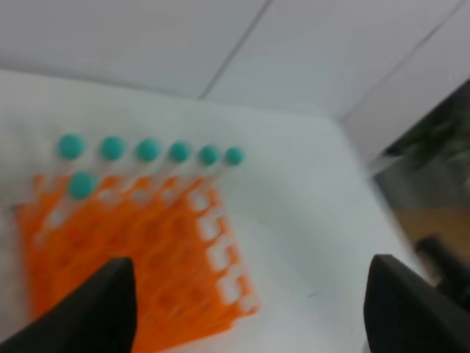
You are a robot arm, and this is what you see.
jaw tip to the teal-green screw cap @ (70, 146) distance ... 0.31 m
